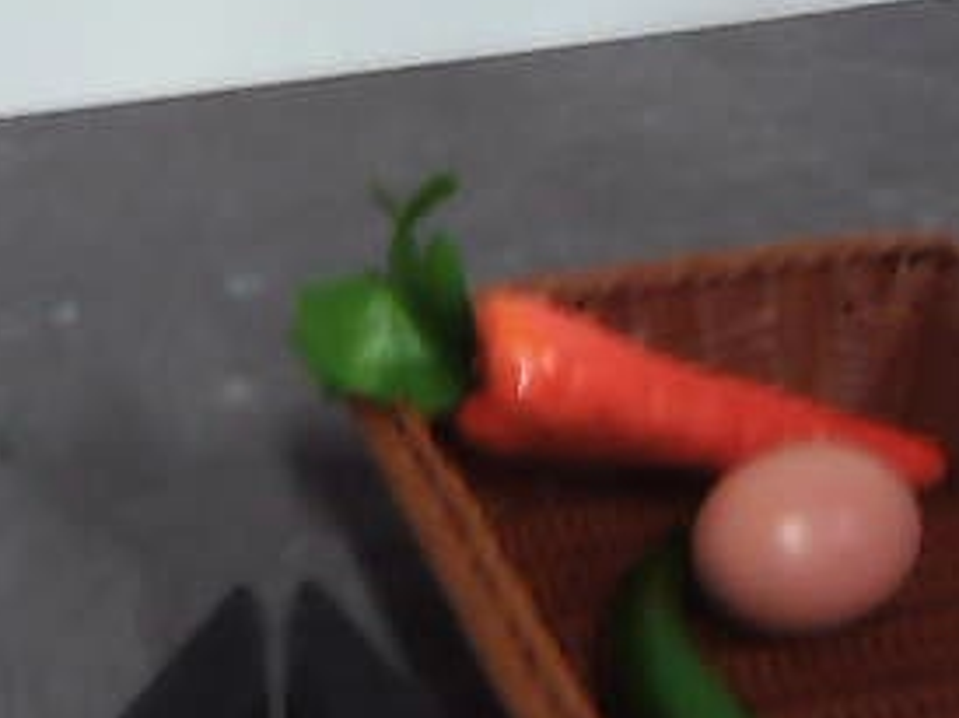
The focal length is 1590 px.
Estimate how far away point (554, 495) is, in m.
0.449
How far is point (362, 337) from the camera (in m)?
0.406
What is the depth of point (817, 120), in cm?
73.0
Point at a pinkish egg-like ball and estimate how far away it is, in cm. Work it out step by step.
Position in the image: (806, 534)
Endpoints: (694, 537), (918, 537)
Size in pixels = 918 - 694 = 224 px
Real size ≈ 5.2 cm
Depth = focal length × real size / size in pixels = 1590 × 5.2 / 224 = 36.9 cm
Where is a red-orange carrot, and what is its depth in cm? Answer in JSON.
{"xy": [568, 387], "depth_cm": 40.4}
